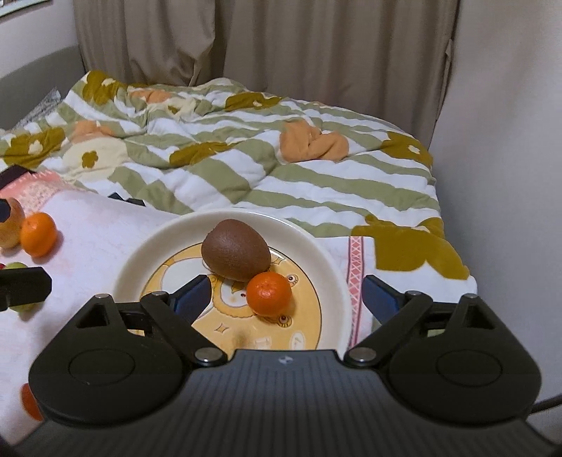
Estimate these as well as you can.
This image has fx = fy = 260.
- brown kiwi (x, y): (x=234, y=255)
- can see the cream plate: yes
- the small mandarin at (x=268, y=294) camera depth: 7.7 inches
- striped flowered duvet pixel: (x=246, y=165)
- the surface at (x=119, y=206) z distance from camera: 12.3 inches
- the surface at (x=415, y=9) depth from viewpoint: 30.4 inches
